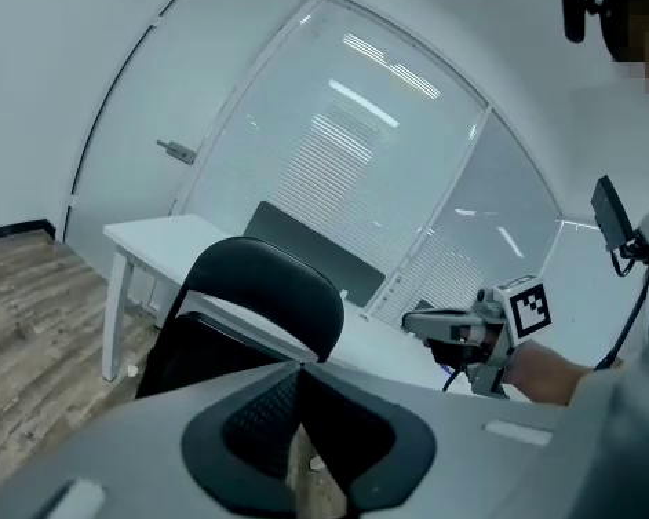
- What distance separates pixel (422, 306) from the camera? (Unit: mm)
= 1286
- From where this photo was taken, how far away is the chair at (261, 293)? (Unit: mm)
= 526
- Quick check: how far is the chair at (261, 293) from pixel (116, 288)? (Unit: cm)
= 49.7
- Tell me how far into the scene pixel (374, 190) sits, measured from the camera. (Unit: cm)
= 108.5
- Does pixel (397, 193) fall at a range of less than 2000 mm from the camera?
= yep
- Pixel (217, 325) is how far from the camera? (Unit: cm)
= 46.9
